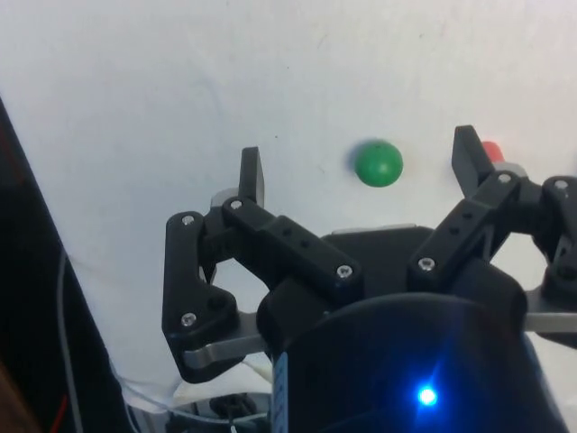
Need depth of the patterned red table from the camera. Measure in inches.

I can't spot any patterned red table.

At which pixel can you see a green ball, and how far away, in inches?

x=379, y=164, 19.4 inches

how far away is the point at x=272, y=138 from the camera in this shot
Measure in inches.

Its depth is about 20.7 inches.

